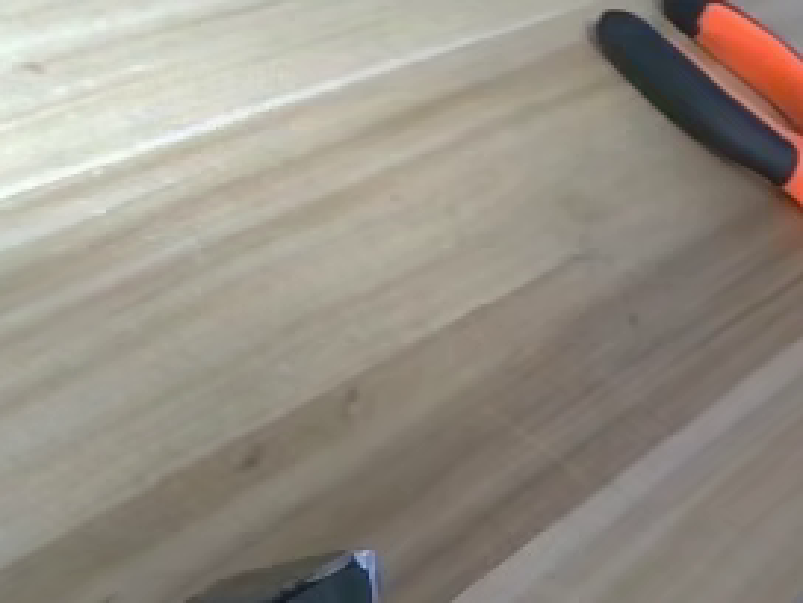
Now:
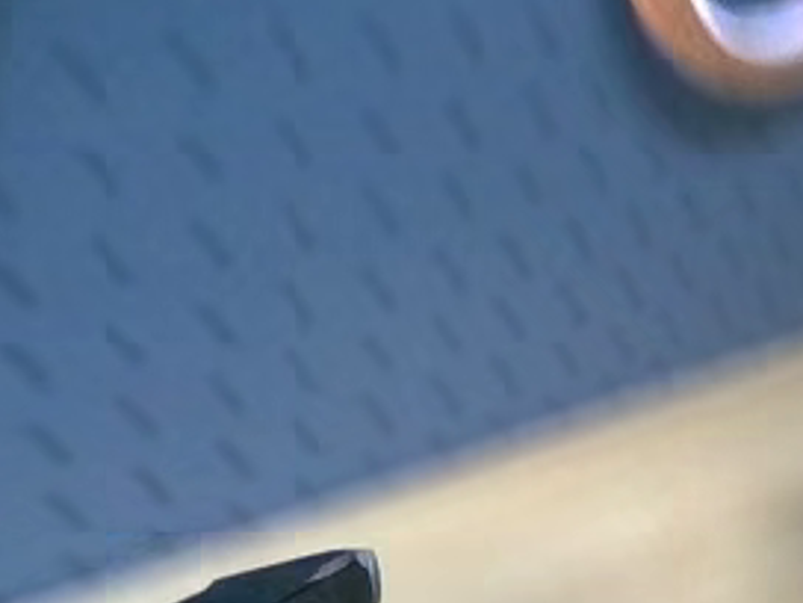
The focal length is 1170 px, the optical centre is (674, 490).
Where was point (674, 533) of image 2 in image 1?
[9, 56]
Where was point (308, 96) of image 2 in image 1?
out of view
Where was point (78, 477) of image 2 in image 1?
out of view
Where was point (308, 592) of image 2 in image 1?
on the gripper
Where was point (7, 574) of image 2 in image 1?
out of view
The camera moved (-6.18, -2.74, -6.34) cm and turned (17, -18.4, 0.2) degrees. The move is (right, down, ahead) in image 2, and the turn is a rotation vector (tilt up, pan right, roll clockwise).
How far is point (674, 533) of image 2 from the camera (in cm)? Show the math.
Match in image 1: (9, 56)
Lens distortion: too large to triangulate
Depth ≈ 39.6 cm
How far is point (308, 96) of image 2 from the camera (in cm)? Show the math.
Match in image 1: out of view, so can't triangulate
Depth ≈ 30.8 cm
